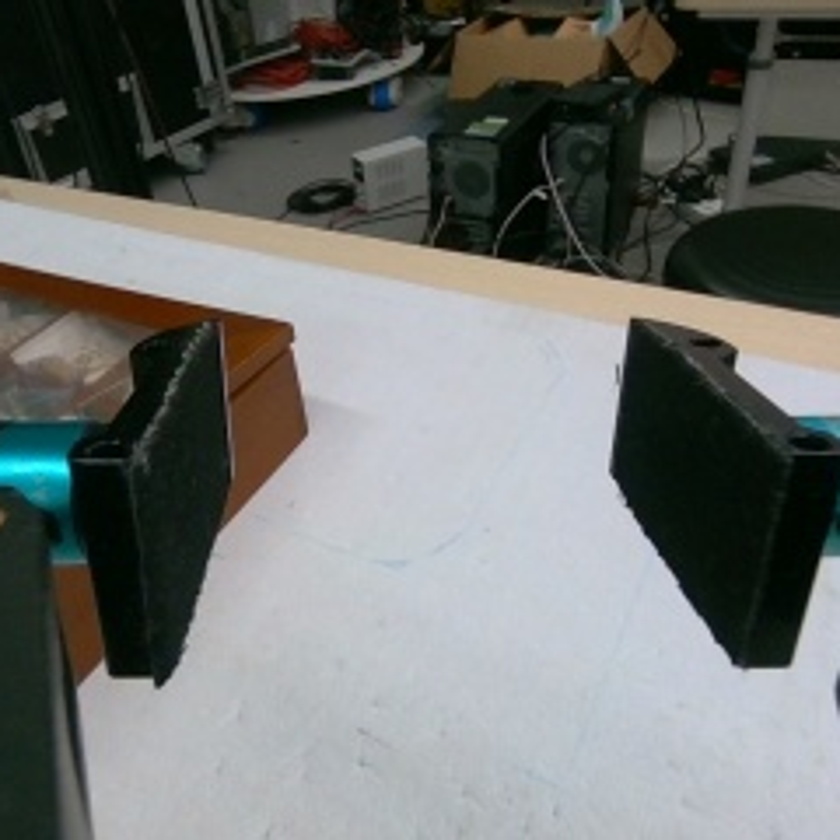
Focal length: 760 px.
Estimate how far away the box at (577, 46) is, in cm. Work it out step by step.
Real span ~ 71.8 cm
Endpoints: (453, 56), (669, 39)
Apparent span = sqrt((669 - 453)**2 + (56 - 39)**2) = 217 px
Depth = focal length * real span / apparent span = 760 * 71.8 / 217 = 251.5 cm
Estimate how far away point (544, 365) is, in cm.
39.9
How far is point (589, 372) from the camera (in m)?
0.391
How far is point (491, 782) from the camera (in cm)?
23.6
